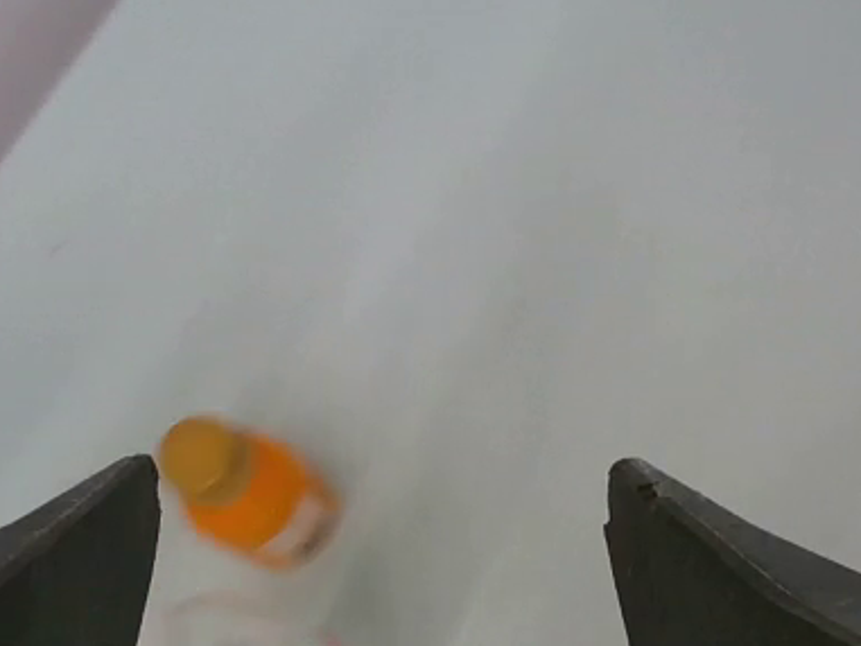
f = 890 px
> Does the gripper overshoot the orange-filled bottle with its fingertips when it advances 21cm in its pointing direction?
Yes
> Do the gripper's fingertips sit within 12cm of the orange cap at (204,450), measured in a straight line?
No
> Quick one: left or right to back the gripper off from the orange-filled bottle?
Right
